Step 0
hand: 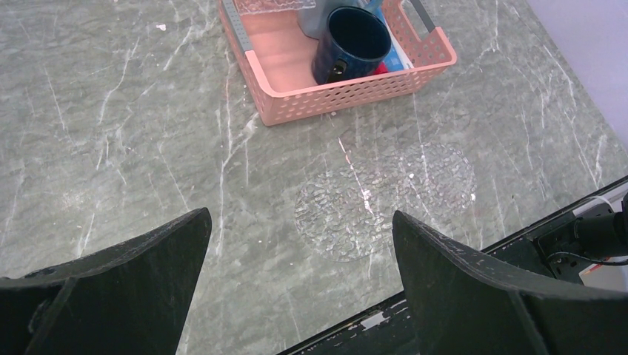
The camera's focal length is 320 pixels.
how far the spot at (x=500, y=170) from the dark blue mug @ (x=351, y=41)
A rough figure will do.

approximately 317 millimeters

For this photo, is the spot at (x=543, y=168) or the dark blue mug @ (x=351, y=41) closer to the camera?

the dark blue mug @ (x=351, y=41)

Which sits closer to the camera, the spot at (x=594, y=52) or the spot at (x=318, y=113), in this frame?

the spot at (x=318, y=113)

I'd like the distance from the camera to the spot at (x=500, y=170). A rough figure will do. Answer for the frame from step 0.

approximately 517 millimeters

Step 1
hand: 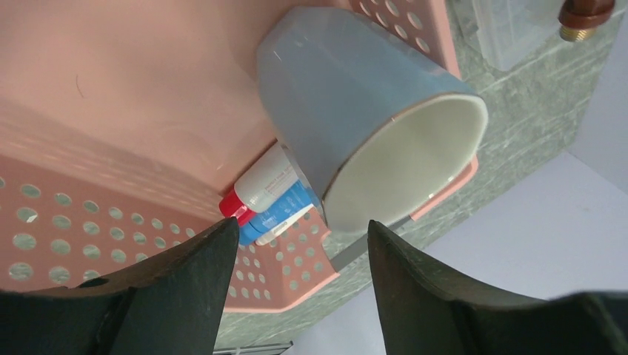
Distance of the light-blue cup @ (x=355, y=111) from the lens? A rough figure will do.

approximately 116 millimeters

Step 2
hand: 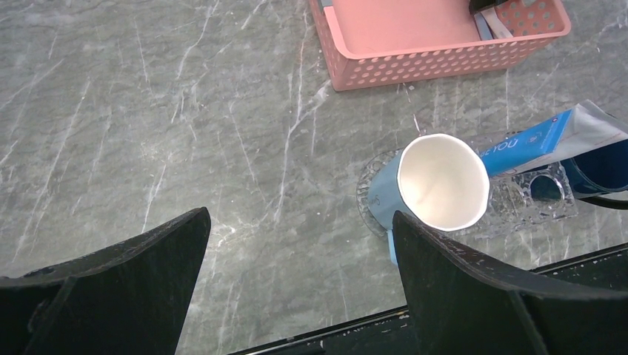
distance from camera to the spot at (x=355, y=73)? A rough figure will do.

approximately 355 millimeters

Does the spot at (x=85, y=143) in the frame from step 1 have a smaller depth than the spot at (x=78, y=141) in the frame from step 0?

yep

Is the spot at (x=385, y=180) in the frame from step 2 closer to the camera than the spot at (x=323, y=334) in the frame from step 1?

yep

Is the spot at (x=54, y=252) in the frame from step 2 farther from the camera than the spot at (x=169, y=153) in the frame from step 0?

nope

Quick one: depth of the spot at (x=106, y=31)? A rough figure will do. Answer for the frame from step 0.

approximately 402 millimeters

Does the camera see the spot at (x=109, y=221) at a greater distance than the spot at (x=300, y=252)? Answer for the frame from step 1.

nope

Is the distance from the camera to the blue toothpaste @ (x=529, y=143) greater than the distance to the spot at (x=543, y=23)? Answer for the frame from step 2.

nope

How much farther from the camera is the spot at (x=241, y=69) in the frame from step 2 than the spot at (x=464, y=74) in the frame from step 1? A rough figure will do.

95 millimeters

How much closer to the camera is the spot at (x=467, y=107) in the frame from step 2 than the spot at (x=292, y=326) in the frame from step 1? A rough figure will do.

227 millimeters

